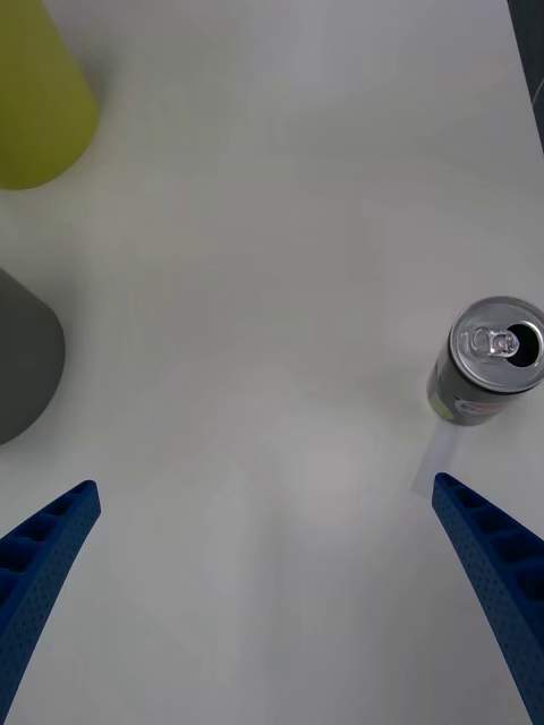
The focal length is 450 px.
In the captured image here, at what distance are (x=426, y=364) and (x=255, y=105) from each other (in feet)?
1.027

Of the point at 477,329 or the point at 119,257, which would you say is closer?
the point at 477,329

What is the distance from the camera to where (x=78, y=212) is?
1.496 feet

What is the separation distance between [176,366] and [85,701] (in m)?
0.253

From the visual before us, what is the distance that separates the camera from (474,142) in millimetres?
380

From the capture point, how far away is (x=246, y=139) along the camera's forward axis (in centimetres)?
43.6

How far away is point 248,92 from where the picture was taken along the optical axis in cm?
45.3

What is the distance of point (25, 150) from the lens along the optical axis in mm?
440

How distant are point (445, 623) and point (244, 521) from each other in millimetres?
148

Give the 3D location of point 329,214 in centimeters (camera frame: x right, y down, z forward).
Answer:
(5.2, -13.2, 39.0)

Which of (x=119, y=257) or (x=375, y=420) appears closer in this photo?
(x=375, y=420)

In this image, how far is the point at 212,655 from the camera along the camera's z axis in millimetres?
305

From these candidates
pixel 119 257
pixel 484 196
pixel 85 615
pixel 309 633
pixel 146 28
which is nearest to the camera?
pixel 309 633

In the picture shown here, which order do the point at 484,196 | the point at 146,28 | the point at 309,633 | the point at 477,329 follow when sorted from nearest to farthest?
1. the point at 477,329
2. the point at 309,633
3. the point at 484,196
4. the point at 146,28

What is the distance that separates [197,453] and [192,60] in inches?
16.83

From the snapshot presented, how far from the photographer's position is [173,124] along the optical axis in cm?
46.3

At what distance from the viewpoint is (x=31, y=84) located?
1.315ft

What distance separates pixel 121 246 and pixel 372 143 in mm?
253

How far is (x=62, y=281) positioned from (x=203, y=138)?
0.201 metres

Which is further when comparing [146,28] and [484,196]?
[146,28]

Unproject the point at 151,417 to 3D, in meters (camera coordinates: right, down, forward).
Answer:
(-0.099, 0.044, 0.369)

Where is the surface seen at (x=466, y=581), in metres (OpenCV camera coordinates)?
(0.127, 0.141, 0.286)

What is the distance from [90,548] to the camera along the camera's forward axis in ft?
1.141
